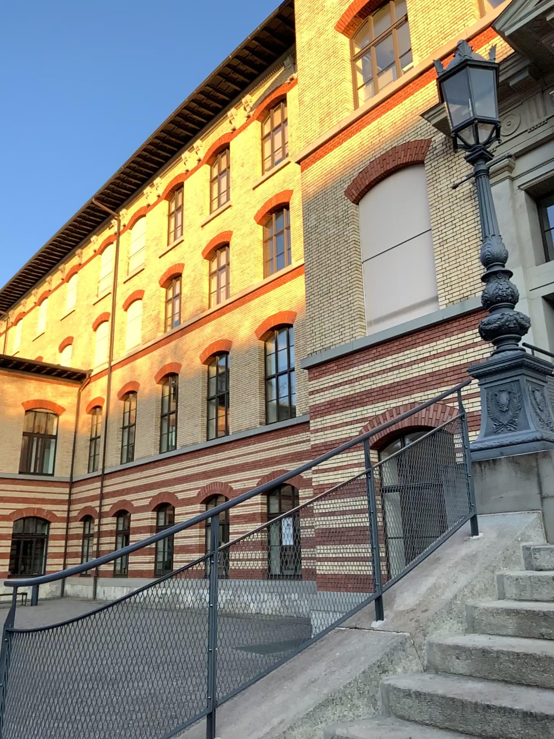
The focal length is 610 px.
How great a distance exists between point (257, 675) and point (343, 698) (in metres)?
0.44

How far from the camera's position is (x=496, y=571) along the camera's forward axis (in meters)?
3.53

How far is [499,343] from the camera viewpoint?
15.9 ft

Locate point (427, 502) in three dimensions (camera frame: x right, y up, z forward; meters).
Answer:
(0.90, -0.84, 3.66)

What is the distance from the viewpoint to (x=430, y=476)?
3740 mm

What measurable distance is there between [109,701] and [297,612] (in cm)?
92

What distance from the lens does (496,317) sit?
4898mm

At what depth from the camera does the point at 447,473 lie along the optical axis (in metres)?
3.91

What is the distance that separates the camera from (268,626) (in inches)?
114

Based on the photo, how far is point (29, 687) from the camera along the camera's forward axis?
268 centimetres

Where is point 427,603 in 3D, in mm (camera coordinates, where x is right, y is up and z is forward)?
(801, -1279, 3256)

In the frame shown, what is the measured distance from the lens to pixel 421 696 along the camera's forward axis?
2617 mm

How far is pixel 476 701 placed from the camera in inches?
97.4

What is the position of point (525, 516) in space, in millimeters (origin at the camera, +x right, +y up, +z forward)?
(1642, -1021, 4051)
